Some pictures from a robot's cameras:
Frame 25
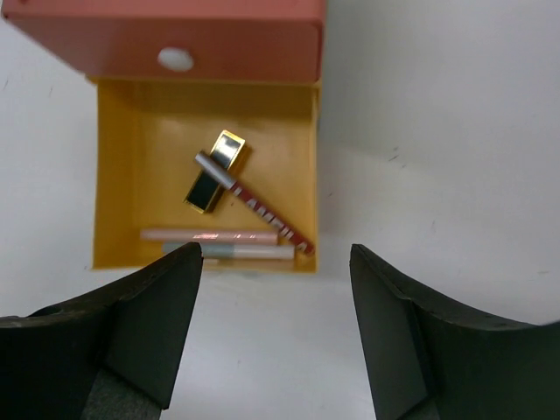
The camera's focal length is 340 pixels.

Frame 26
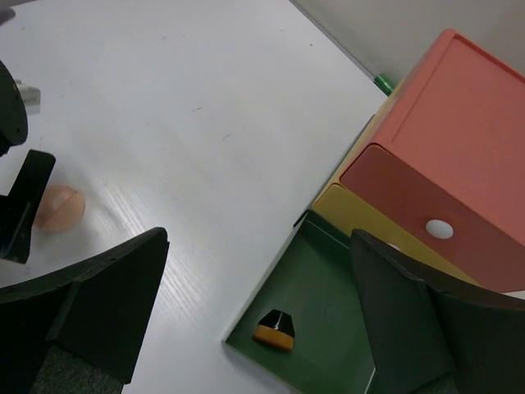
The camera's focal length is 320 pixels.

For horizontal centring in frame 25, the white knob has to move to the right.
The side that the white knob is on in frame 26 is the right.
